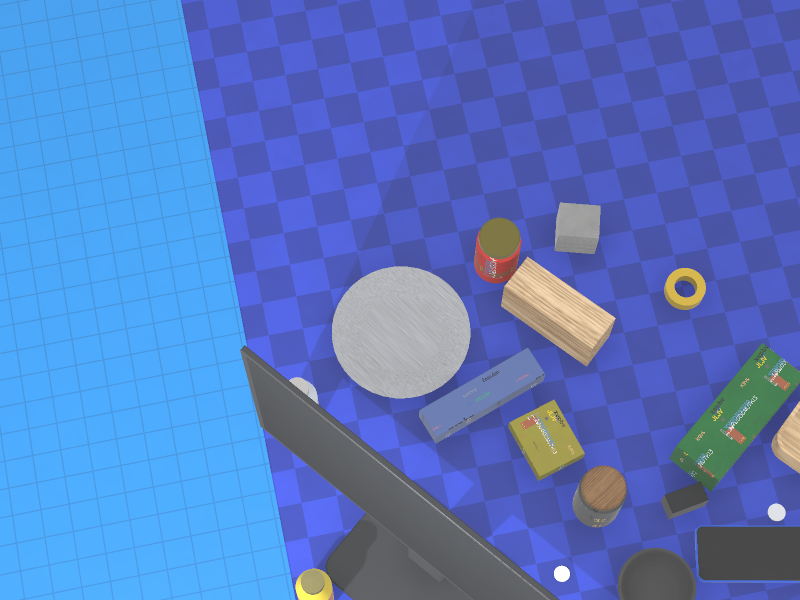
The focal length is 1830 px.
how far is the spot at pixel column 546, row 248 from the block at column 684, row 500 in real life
About 1.4 ft apart.

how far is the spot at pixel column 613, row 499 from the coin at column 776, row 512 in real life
About 0.8 ft apart.

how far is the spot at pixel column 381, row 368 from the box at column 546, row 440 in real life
About 0.8 ft apart.

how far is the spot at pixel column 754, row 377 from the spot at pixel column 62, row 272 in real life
About 5.1 ft apart.

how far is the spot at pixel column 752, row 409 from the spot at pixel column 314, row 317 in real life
About 2.0 ft apart.

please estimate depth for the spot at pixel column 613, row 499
Maybe 7.8 ft.

